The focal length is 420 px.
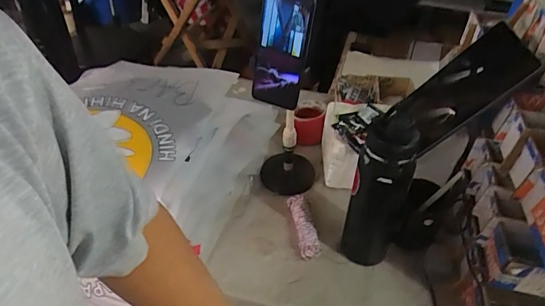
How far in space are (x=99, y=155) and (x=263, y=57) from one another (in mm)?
385

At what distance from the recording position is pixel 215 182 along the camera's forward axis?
2.585 feet

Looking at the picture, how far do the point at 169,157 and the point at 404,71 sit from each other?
896mm

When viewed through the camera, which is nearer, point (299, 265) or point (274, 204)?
point (299, 265)

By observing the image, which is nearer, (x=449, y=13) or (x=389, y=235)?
(x=389, y=235)

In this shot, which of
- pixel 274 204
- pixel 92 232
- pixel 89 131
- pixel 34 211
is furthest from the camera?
pixel 274 204

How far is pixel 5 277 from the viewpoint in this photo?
191 millimetres

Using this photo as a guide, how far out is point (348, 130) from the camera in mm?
777

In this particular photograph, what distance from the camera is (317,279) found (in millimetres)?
671

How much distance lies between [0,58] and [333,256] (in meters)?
0.592

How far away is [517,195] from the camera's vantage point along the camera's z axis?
1.905 ft

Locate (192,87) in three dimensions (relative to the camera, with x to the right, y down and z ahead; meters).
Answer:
(-0.154, -0.125, 0.802)

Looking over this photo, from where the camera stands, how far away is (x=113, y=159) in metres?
0.326

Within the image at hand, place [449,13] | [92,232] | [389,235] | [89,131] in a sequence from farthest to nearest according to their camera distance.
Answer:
1. [449,13]
2. [389,235]
3. [92,232]
4. [89,131]

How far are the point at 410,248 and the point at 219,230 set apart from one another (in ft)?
1.093

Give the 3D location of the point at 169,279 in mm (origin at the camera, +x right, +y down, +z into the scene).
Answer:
(-95, 116, 384)

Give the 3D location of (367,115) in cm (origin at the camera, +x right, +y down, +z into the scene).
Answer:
(18.1, -7.2, 79.9)

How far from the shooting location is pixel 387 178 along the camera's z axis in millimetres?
563

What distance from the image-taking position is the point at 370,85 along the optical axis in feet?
3.441

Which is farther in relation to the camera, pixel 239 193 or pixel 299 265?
pixel 239 193

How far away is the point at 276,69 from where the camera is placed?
2.034ft

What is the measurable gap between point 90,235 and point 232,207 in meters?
0.466

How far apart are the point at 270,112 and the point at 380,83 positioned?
33.8 centimetres
